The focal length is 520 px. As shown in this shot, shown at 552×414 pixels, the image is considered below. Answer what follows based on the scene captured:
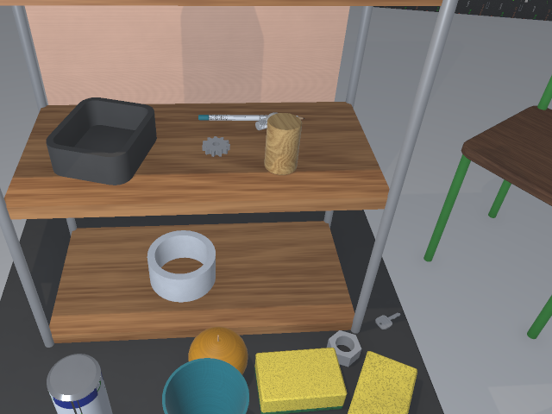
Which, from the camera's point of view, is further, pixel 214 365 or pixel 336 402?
pixel 336 402

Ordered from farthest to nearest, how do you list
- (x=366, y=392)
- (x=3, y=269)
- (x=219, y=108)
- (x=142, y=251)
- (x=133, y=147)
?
(x=3, y=269)
(x=142, y=251)
(x=219, y=108)
(x=366, y=392)
(x=133, y=147)

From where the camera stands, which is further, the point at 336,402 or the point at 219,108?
the point at 219,108

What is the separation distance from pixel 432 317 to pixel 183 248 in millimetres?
1079

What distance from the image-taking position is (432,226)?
1.948 metres

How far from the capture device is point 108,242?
812 mm

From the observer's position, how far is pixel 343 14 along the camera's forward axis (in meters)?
1.026

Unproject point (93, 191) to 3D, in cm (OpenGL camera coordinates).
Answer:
(-19.8, 1.7, -55.8)

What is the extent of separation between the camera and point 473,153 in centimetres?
150.1

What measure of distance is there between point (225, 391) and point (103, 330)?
20.1 cm

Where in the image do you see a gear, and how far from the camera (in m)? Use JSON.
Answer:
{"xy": [216, 146], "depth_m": 0.625}

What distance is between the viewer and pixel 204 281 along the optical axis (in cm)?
73.1

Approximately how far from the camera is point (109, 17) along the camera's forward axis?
3.155ft

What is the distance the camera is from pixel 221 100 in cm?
111.1

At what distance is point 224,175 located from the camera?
595 millimetres

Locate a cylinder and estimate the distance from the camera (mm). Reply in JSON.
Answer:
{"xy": [282, 143], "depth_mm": 573}

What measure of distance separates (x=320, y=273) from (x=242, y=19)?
521mm

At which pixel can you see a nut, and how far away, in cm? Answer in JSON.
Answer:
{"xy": [348, 342], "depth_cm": 71.8}

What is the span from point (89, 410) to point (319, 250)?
0.430 meters

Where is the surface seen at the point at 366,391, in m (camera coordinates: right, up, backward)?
(0.109, -0.222, -0.642)
